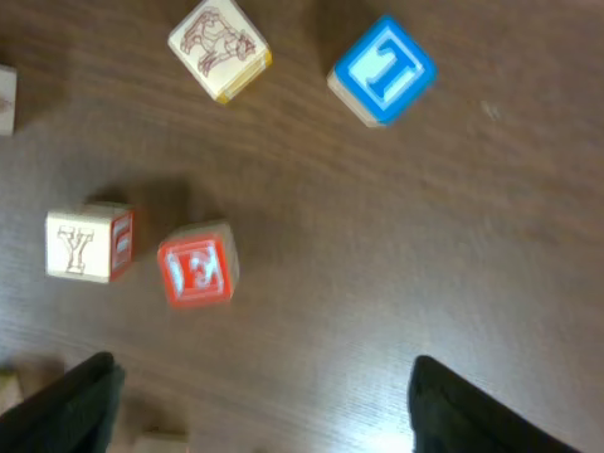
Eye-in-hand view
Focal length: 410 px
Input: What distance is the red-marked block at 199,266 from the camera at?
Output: Maybe 7.2 in.
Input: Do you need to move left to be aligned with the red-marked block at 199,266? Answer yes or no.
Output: Yes
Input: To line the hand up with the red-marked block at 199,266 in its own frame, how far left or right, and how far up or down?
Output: It's 1.1 in left and 0.9 in down in the gripper's frame.
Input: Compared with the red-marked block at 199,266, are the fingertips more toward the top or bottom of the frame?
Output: The fingertips are closer to the bottom edge than the red-marked block at 199,266.
